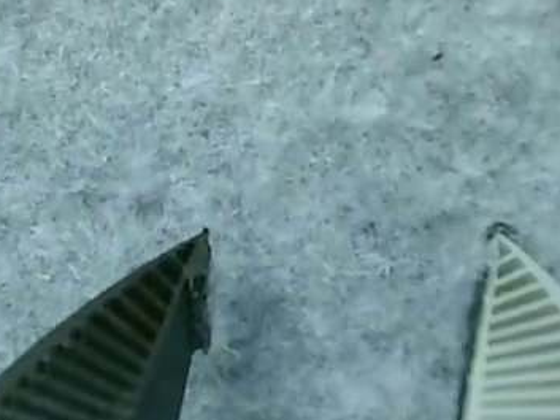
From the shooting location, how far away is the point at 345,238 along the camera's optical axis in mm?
126

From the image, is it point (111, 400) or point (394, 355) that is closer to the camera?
point (111, 400)

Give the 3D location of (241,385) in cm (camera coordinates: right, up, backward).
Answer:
(-0.7, -3.2, -13.3)

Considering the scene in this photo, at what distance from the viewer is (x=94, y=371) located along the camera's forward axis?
0.096 metres

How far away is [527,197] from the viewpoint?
120 mm

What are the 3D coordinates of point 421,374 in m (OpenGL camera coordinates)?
(0.024, -0.028, -0.127)

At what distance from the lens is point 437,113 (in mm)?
121

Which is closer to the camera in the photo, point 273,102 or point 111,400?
point 111,400

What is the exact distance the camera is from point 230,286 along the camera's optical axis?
131 millimetres

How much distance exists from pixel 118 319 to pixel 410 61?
0.063 m

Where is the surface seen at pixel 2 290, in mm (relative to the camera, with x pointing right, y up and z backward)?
(-55, -16, -140)

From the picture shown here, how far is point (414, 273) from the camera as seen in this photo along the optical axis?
0.409ft

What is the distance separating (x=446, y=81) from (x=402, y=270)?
33 millimetres

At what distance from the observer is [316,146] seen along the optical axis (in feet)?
0.410

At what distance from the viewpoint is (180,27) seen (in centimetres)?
12.7

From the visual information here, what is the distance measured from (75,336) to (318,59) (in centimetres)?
6.1

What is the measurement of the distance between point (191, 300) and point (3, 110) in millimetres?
55

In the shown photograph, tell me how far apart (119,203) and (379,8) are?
0.059 m

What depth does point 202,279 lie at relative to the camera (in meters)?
0.120

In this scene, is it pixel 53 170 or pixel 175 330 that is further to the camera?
pixel 53 170
